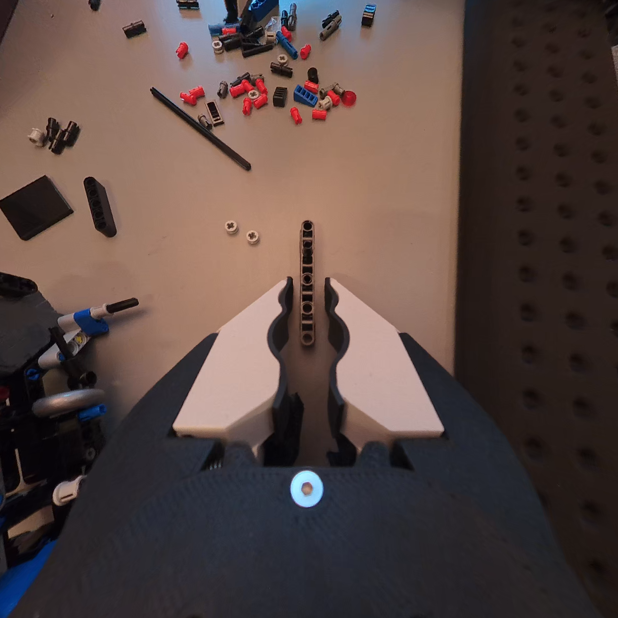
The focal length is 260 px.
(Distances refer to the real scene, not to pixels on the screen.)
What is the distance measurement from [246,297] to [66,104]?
0.634 feet

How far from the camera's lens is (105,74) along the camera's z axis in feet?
0.62

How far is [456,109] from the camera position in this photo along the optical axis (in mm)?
190

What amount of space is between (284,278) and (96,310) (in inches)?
3.98

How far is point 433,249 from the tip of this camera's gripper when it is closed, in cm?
8.2

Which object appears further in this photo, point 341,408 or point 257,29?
point 257,29

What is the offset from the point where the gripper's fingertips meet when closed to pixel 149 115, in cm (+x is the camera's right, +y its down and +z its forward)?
(-11.2, -12.1, 3.1)

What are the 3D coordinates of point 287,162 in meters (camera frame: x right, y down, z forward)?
(-0.015, -0.100, 0.177)

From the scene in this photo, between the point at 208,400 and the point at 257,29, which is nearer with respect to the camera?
the point at 208,400

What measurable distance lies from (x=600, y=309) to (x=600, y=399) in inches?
1.84

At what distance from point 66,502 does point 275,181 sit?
185 mm

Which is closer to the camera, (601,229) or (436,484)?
(436,484)

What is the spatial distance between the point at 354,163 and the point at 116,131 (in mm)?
166

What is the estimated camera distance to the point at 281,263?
0.16 meters

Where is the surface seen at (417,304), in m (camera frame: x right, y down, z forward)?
(0.065, -0.003, 0.155)

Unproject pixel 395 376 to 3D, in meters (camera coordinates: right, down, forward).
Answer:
(0.026, 0.020, 0.077)

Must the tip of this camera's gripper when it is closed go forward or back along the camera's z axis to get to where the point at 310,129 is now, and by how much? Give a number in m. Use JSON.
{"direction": "forward", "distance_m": 0.032}

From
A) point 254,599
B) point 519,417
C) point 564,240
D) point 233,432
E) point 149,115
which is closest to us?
point 254,599

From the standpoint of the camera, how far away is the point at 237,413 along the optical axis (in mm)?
67

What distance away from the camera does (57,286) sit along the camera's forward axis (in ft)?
0.50

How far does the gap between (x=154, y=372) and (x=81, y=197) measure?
124 mm

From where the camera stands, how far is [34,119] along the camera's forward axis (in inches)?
7.03

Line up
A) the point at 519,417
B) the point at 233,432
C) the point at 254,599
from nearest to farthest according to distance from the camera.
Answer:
the point at 254,599 < the point at 233,432 < the point at 519,417

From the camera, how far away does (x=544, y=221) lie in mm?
148

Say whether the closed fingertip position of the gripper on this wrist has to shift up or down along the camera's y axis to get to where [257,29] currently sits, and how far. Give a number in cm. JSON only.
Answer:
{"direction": "up", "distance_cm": 19.9}

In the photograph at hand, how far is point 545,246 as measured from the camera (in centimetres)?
14.4

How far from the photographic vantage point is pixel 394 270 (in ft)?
0.53
